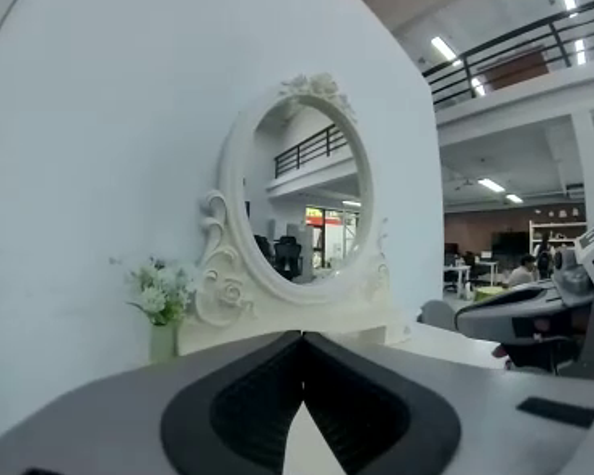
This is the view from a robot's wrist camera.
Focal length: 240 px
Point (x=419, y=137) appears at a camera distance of 108.4 cm.
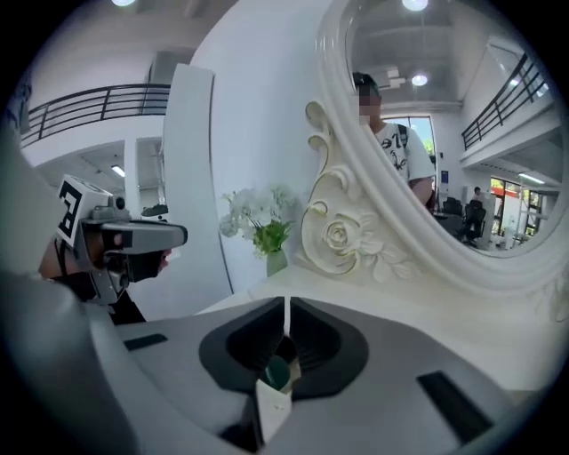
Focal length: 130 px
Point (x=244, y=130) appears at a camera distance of 40.0 cm.
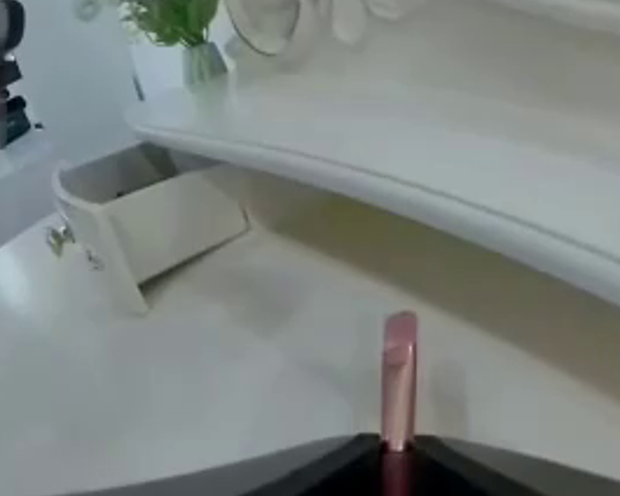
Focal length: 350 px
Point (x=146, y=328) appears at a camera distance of 22.1 cm.
